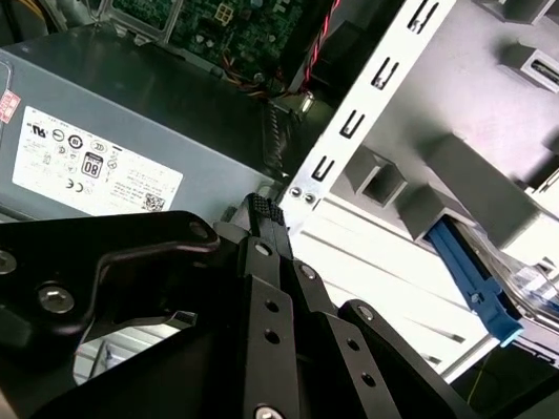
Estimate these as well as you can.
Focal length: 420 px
Could you estimate how far the disk is from the camera? [inches]
11.2 inches
How wide should I open the fingers to get around the disk? [inches]
0.9 inches
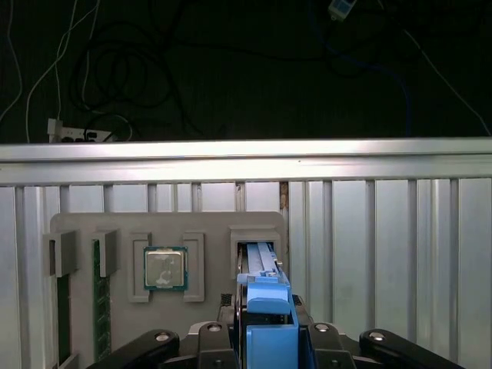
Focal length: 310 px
Could you estimate how far the disk is from the camera? [inches]
5.1 inches
How wide should I open the fingers to get around the processor chip? [inches]
1.4 inches
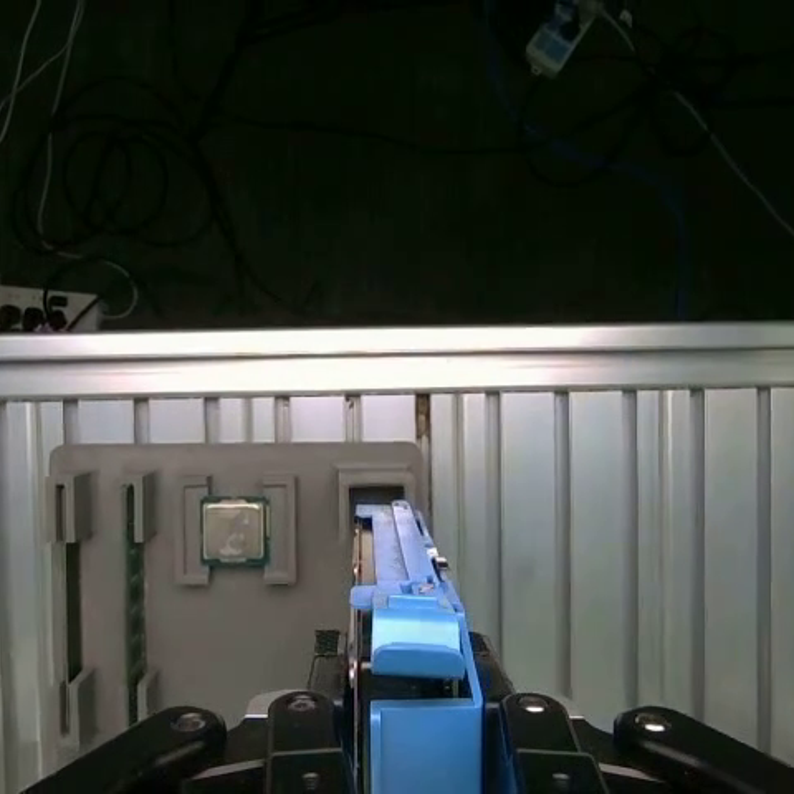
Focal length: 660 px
Could you estimate how far the disk is from the camera? [inches]
7.0 inches
How wide should I open the fingers to get around the square processor chip? [inches]
1.4 inches
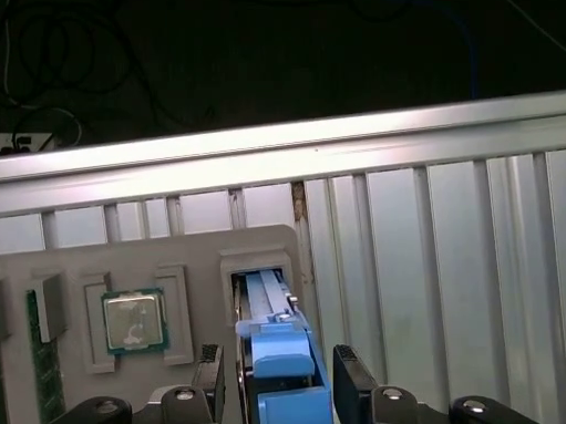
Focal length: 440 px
Could you estimate how far the disk is from the camera? [inches]
7.0 inches
